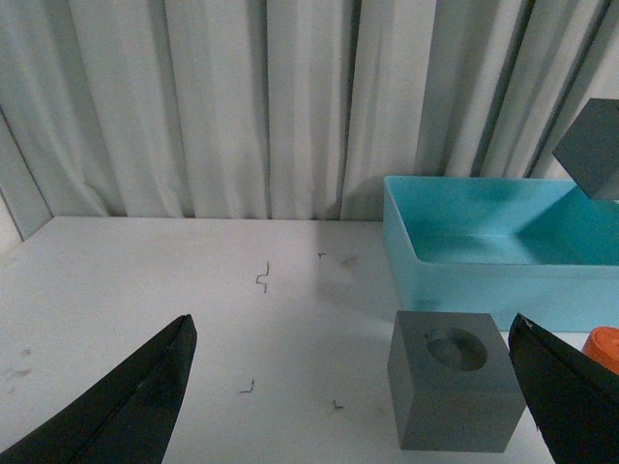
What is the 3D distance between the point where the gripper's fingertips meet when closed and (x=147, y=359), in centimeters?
4.8

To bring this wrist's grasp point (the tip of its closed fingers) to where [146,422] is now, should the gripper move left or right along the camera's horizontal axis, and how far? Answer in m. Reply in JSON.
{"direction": "left", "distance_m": 0.041}

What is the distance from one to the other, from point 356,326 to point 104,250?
1.329 ft

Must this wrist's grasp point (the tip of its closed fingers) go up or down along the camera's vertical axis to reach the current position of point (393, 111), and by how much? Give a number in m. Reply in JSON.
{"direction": "up", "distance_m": 0.204}

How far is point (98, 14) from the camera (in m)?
0.485

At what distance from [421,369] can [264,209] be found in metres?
0.433

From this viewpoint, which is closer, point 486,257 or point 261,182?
point 486,257

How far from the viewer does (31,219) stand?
2.078 feet

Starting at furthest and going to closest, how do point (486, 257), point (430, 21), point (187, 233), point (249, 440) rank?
point (187, 233)
point (486, 257)
point (430, 21)
point (249, 440)

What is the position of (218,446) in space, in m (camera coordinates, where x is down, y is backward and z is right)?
(0.183, -0.335, -0.080)

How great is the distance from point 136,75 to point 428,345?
50.7 centimetres

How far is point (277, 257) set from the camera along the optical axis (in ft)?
1.916

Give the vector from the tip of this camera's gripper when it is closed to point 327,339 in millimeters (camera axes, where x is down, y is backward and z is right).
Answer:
(96, -343, 12)

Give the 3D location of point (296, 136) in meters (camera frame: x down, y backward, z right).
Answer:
(-0.152, -0.581, -0.019)

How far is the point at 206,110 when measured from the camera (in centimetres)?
55.9

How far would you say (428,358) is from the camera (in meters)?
0.316

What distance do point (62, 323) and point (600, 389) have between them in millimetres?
534

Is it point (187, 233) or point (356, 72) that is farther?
point (187, 233)

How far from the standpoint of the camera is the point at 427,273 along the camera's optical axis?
40.0 centimetres

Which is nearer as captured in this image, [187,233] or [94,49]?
[94,49]

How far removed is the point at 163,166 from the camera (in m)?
0.625

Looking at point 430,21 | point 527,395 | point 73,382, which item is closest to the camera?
point 527,395

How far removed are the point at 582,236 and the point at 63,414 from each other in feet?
2.294

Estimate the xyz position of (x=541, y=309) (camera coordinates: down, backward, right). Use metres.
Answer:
(0.081, -0.430, 0.261)

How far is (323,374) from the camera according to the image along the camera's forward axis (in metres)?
0.402

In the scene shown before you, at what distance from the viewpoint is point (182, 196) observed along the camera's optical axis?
26.29 inches

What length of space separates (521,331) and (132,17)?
0.575 meters
